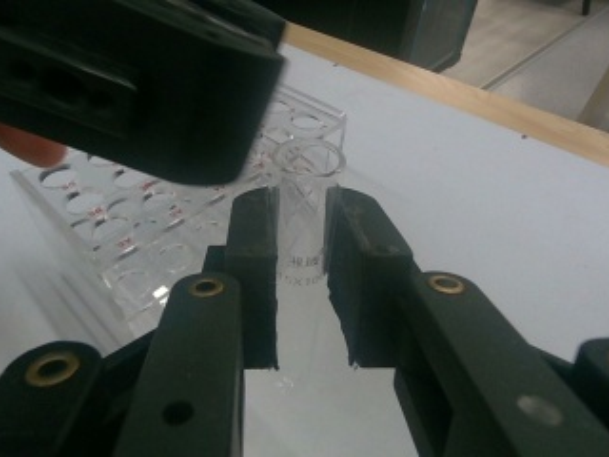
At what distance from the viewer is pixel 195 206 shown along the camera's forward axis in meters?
0.178

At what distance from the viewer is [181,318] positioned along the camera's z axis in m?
0.064

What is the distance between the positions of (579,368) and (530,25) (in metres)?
3.073

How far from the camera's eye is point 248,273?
0.079 metres

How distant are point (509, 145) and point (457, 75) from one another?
188.5 cm

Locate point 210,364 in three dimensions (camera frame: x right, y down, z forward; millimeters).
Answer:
(-13, 19, 56)

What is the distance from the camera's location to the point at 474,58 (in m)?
2.184

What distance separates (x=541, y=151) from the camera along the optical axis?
1.140 feet

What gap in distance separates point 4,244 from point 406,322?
261 mm

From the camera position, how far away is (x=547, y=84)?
201.4 cm

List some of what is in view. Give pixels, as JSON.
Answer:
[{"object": "clear tube", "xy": [301, 204]}, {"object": "flat clear rack", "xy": [126, 237]}]

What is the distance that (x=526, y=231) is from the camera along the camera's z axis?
280 mm

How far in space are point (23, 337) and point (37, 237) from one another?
0.242 feet

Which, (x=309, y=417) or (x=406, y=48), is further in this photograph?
(x=406, y=48)

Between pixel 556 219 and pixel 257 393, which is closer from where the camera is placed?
pixel 257 393

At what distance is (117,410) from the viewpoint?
0.192 feet

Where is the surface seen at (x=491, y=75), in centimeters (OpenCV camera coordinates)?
(89.3, -73.6, 205.3)

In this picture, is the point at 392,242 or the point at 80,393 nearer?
the point at 80,393
